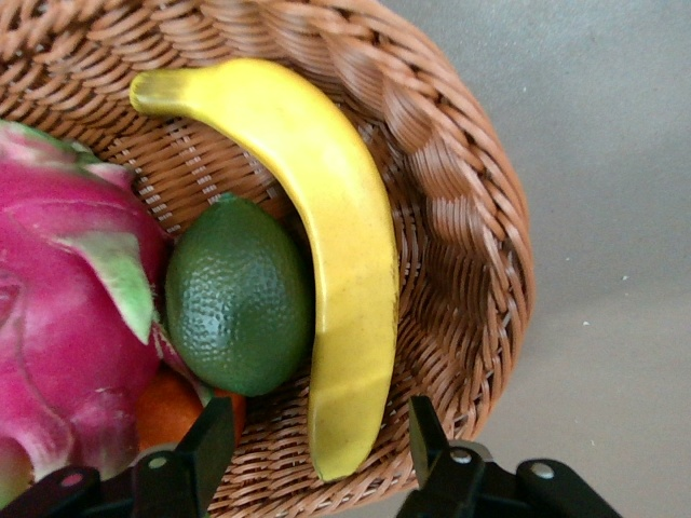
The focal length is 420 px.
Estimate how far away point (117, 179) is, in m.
0.18
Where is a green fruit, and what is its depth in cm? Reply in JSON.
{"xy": [238, 295], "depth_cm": 15.9}
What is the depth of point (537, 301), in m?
0.22
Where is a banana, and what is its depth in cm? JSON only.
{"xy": [329, 249], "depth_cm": 16.1}
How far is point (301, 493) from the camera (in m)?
0.21
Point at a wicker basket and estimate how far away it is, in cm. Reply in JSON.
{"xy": [454, 183], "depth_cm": 15.1}
